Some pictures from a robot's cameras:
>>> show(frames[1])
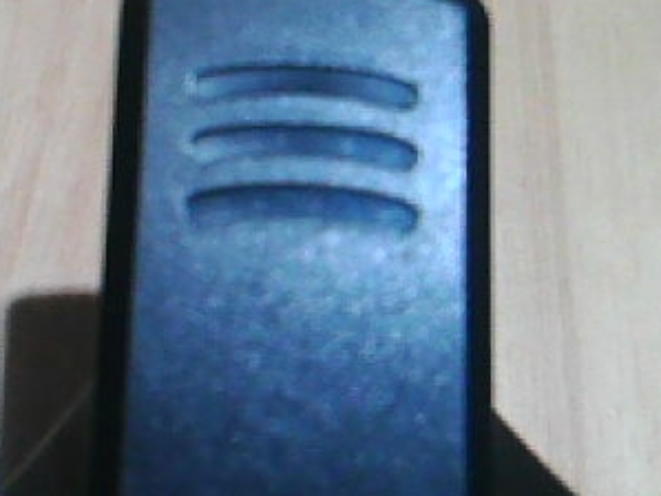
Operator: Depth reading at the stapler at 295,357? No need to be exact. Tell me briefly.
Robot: 76 mm.
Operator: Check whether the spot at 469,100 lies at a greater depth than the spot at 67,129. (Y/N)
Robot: N.
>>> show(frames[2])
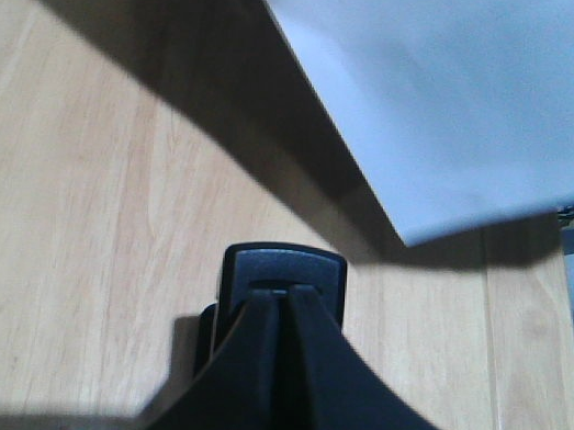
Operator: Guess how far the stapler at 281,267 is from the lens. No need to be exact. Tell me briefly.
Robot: Estimated at 120 mm.
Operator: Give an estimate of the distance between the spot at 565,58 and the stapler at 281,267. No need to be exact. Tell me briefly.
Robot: Approximately 100 mm.
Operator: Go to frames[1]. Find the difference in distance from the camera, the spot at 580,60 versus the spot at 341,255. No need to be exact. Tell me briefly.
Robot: 120 mm, approximately.
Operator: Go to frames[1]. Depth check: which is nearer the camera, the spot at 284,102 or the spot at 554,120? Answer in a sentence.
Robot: The spot at 284,102 is in front.
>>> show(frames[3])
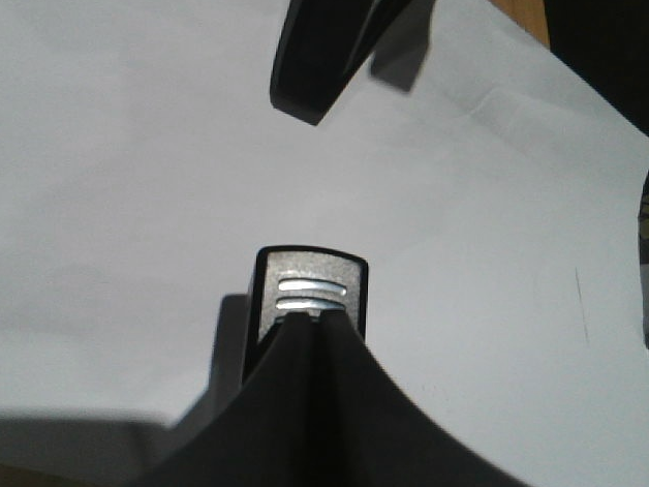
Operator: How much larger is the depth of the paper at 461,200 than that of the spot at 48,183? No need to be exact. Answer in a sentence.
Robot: My estimate is 54 mm.
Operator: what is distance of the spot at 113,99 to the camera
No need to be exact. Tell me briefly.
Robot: Roughly 206 mm.
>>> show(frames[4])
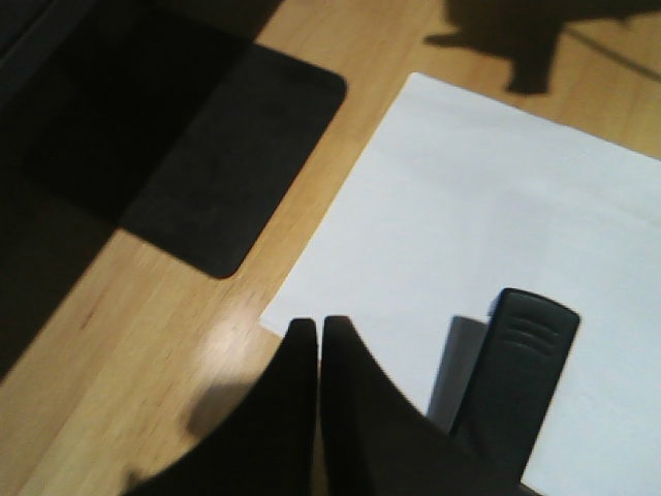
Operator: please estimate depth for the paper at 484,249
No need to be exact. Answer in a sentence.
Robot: The paper at 484,249 sits about 287 mm away.
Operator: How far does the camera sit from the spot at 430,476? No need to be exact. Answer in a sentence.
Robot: The spot at 430,476 sits about 61 mm away.
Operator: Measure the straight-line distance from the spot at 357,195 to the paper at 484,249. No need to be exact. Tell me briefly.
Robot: Around 79 mm, point to point.
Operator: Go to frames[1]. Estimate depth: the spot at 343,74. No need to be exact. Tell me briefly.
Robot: Approximately 79 mm.
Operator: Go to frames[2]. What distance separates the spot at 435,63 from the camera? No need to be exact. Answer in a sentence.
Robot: Its depth is about 161 mm.
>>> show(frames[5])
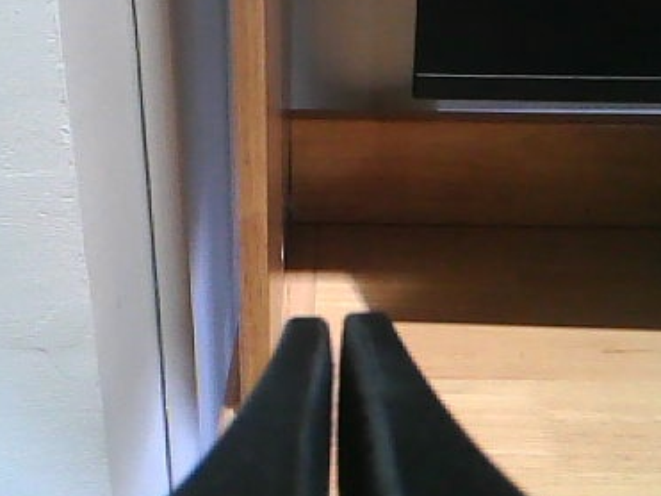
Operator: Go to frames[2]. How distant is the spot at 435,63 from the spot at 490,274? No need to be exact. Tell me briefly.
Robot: Around 112 mm, point to point.
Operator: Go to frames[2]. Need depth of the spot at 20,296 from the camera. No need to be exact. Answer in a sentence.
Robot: I'd say 184 mm.
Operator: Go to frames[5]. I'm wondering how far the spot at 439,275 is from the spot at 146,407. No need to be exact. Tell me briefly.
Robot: roughly 196 mm
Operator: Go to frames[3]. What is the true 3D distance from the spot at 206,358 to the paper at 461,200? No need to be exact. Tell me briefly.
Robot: About 135 mm apart.
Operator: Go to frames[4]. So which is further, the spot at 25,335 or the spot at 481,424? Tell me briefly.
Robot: Farther: the spot at 25,335
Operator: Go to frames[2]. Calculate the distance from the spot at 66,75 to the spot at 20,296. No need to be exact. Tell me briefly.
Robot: Around 95 mm.
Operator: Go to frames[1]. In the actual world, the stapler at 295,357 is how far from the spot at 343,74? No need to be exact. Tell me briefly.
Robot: Straight line: 21 mm.
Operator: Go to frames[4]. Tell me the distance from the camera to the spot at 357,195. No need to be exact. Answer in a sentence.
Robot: It's 305 mm away.
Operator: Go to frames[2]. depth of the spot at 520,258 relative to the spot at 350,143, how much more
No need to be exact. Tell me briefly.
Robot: Estimated 56 mm.
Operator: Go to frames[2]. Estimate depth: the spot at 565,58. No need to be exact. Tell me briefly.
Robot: Around 150 mm.
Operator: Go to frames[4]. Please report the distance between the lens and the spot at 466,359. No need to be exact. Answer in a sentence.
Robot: Its depth is about 264 mm.
